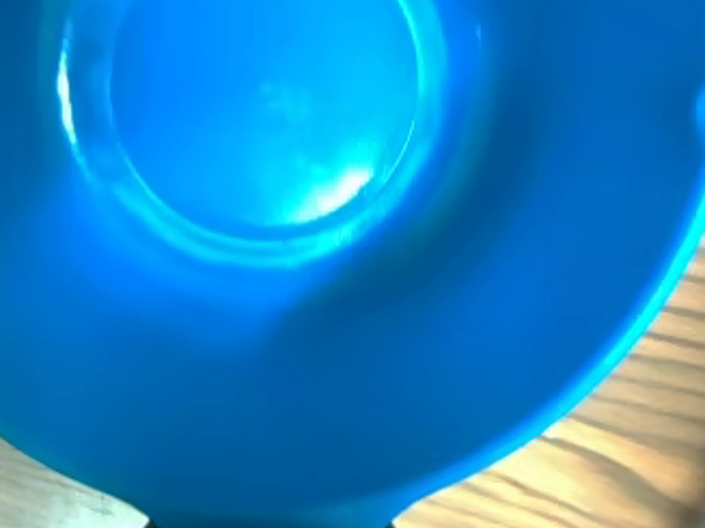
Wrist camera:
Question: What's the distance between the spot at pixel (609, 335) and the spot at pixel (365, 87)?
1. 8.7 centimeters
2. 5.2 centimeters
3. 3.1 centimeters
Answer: 2.

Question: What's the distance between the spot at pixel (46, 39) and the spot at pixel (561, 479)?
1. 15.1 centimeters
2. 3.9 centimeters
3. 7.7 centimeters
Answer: 1.

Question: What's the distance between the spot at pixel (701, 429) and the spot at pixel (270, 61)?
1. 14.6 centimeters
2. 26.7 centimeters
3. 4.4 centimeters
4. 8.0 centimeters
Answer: 1.

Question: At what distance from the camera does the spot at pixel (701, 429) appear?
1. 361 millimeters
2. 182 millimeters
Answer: 2.

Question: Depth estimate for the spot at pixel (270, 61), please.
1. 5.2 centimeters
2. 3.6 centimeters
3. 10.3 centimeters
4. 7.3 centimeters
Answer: 3.

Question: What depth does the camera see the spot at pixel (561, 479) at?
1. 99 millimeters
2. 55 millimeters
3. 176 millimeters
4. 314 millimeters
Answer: 3.

